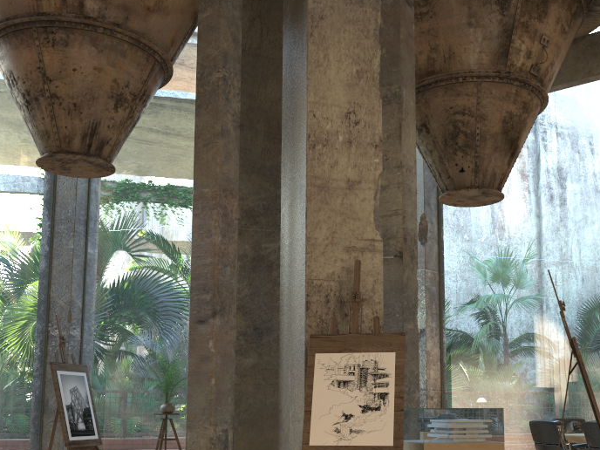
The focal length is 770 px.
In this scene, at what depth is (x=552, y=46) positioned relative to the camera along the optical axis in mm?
9317

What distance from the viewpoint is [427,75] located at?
929cm

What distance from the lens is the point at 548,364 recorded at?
53.4 meters

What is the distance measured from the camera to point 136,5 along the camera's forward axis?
8.36 meters

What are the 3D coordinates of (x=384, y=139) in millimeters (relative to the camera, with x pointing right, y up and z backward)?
(874, 871, -7991)

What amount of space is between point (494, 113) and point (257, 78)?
300 centimetres

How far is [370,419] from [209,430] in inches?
87.5

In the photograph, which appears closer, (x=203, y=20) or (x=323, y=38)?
(x=323, y=38)

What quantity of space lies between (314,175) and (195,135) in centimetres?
199

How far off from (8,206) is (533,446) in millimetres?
33996

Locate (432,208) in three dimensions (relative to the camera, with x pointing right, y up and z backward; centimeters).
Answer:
(215, 26, -1235)

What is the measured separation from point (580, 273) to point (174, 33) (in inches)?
1970

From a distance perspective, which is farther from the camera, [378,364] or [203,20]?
[203,20]

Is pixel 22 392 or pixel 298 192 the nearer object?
pixel 298 192

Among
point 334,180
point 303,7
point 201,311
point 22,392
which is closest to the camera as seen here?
point 334,180

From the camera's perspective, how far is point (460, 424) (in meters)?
29.3

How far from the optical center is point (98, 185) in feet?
124

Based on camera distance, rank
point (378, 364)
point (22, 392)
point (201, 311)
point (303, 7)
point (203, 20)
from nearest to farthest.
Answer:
point (378, 364), point (303, 7), point (201, 311), point (203, 20), point (22, 392)

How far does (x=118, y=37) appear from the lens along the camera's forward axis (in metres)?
8.33

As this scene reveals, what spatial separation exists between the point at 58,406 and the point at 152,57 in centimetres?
393

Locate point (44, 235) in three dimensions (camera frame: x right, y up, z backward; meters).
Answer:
(-11.96, -0.58, -37.12)

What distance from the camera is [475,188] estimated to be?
928 centimetres

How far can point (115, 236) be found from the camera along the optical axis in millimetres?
39889
